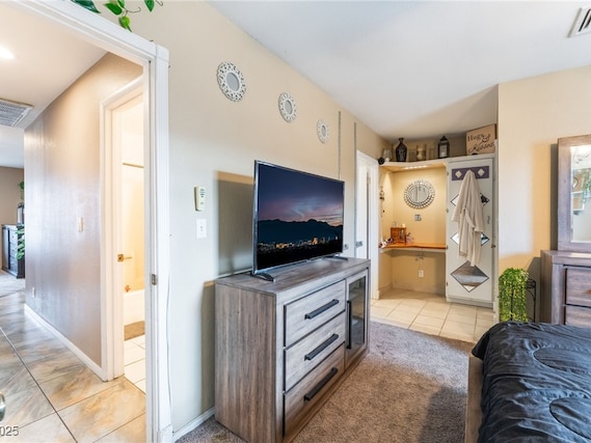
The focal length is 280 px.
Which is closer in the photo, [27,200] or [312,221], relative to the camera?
[312,221]

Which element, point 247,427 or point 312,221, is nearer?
point 247,427

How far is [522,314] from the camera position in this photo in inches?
95.5

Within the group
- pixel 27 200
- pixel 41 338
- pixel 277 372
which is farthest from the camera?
pixel 27 200

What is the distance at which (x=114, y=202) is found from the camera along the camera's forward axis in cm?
203

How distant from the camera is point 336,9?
5.66ft

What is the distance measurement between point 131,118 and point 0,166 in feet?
19.9

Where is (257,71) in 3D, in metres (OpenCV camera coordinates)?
(-0.29, -1.11, 2.05)

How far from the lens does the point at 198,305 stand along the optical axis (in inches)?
64.8

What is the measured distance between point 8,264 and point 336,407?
7704mm

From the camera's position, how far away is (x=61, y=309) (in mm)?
2586

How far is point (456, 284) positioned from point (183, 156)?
4052mm

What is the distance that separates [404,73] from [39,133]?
3.79 m

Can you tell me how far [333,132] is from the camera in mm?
3100

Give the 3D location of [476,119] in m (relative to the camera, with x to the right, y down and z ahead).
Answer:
(2.33, -1.31, 3.61)

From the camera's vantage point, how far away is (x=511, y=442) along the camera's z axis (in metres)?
0.76

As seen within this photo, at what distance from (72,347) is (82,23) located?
259cm

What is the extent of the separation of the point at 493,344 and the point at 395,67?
86.4 inches

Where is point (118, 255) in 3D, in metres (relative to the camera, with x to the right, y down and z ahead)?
(-1.33, 0.26, 2.07)

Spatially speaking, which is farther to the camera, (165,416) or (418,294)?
(418,294)

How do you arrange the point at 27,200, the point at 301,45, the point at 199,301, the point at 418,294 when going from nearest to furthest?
the point at 199,301
the point at 301,45
the point at 27,200
the point at 418,294

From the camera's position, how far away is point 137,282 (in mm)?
3280

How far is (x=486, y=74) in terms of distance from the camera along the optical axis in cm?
251
